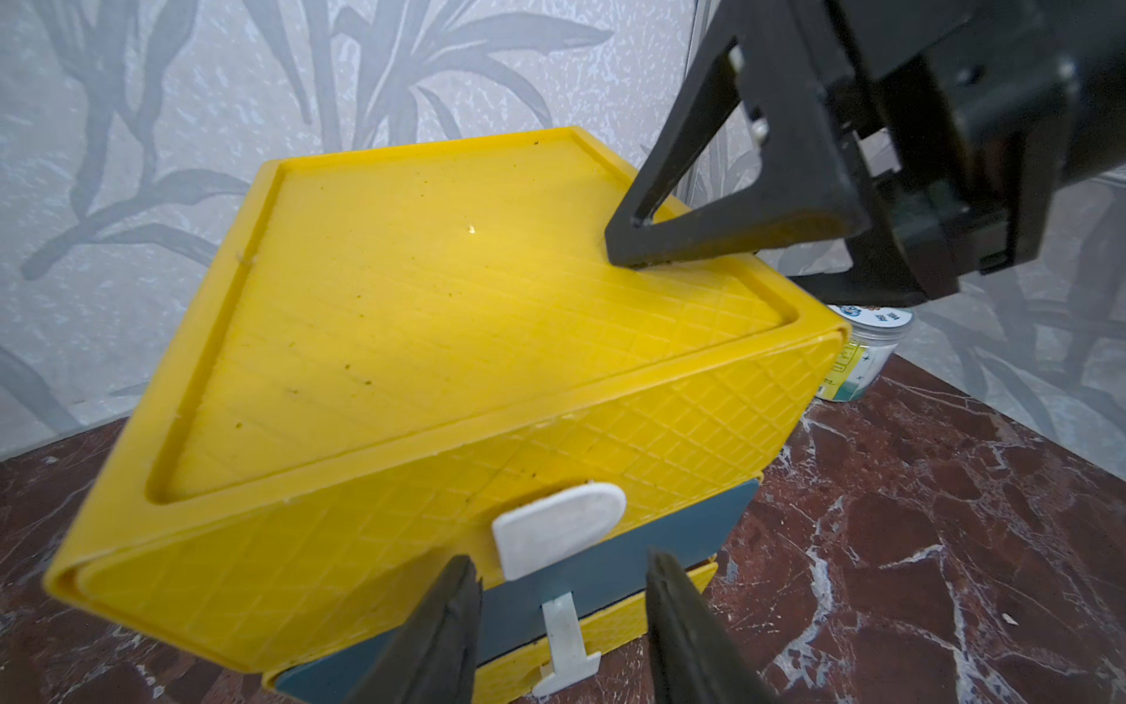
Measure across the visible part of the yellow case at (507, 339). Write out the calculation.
True size ≈ 22.7 cm
Endpoints: (345, 646), (608, 150)
Size in the image = √((608 - 345)² + (646 - 150)²) = 561 px
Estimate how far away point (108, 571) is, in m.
0.072
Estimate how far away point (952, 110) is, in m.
0.071
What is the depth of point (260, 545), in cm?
8.3
